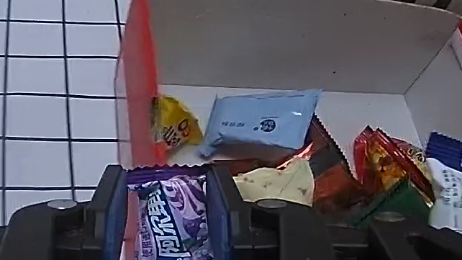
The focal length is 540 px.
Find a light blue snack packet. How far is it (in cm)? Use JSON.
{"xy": [252, 124], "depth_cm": 37.9}
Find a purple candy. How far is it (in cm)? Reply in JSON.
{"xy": [173, 250], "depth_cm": 13.8}
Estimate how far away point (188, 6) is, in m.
0.372
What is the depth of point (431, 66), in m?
0.445
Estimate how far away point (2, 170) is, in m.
0.355
